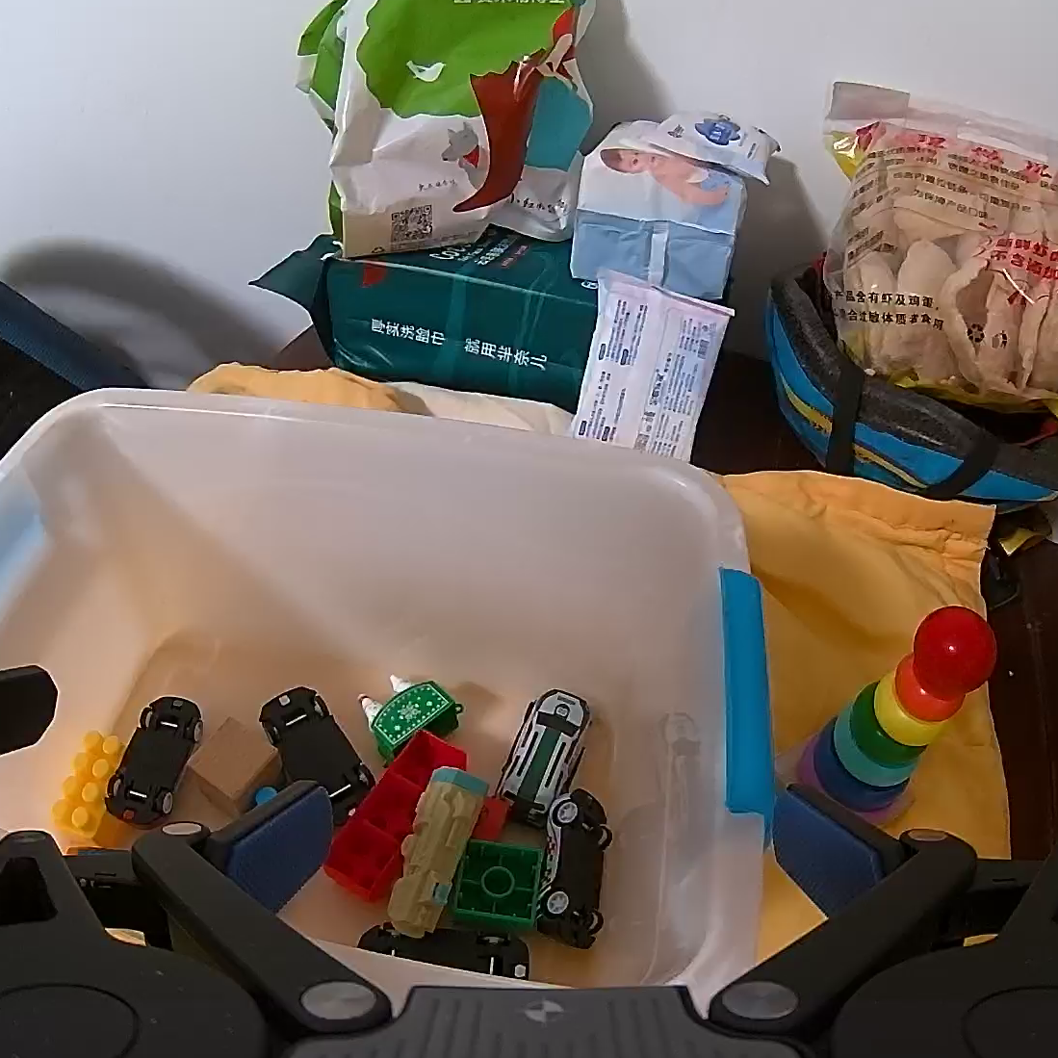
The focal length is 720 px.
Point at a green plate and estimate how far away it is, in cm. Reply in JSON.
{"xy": [502, 882], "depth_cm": 25.9}
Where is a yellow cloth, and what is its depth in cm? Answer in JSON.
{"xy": [863, 554], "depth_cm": 38.1}
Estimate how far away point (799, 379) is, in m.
0.41
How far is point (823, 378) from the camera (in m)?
0.39
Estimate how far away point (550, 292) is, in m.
0.42
